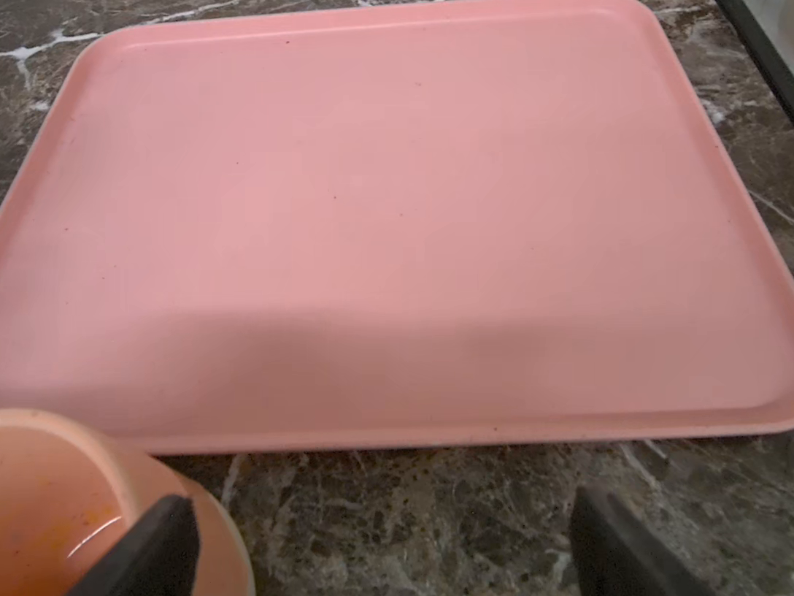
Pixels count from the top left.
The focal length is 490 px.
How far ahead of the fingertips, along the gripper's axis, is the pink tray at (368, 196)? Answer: 182 millimetres
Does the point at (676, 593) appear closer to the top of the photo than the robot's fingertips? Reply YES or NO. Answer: NO
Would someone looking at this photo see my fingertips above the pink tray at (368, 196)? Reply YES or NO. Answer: NO
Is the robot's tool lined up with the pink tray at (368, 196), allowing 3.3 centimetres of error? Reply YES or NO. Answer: YES
